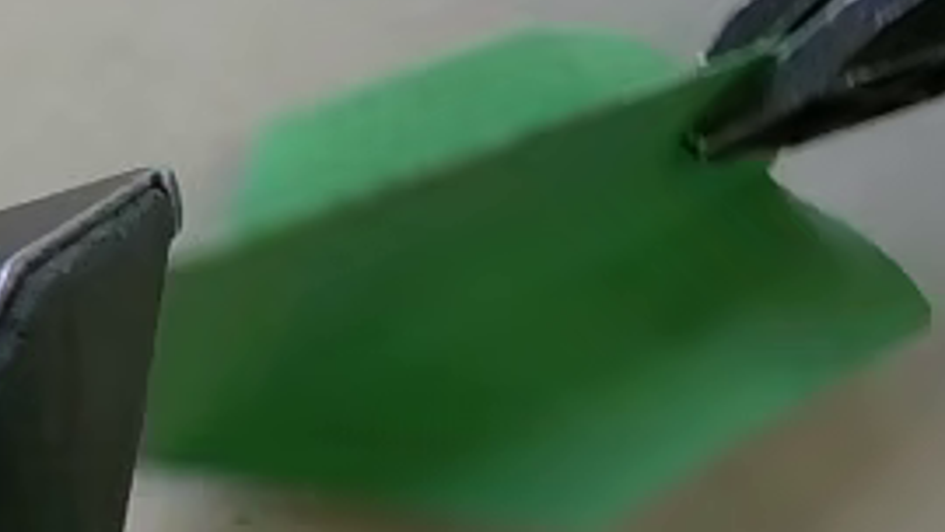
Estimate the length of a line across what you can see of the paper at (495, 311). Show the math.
Real size ≈ 7.3 cm
Opposite edges: (359, 92), (622, 514)
Size in pixels = √((622 − 359)² + (514 − 92)²) = 497 px
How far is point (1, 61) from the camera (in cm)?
19.4
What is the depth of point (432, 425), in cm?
17.6
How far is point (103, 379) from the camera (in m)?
0.09
